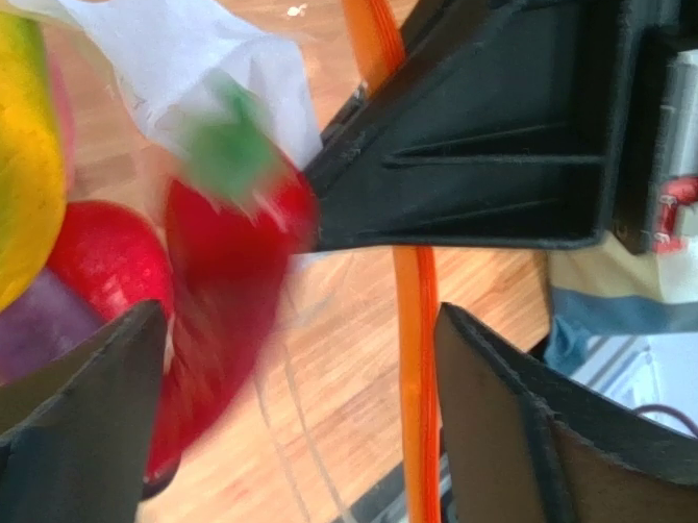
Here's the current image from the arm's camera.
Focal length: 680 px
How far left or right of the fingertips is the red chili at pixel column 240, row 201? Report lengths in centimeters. 1.4 to the left
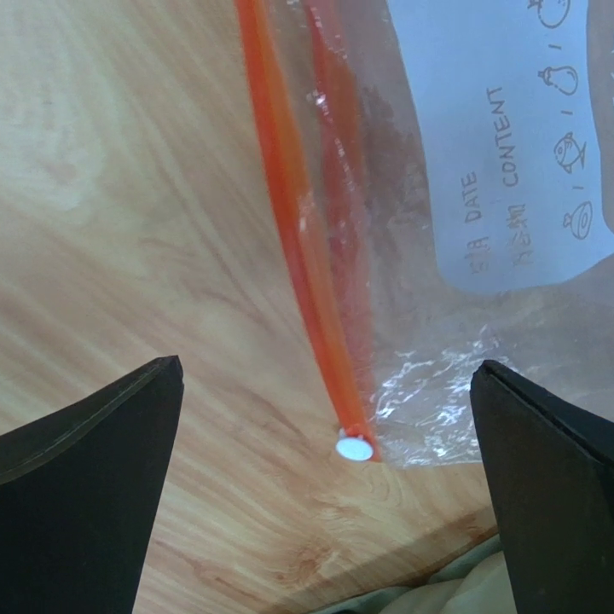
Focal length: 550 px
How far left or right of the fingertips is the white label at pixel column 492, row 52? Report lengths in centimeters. 4.8 to the right
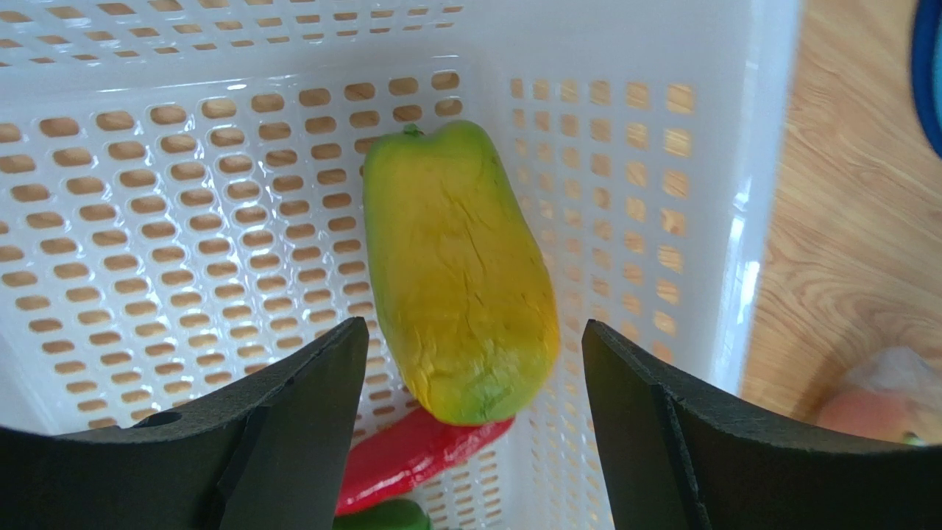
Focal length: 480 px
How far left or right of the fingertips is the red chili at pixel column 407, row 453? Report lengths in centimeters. 3.0 to the left
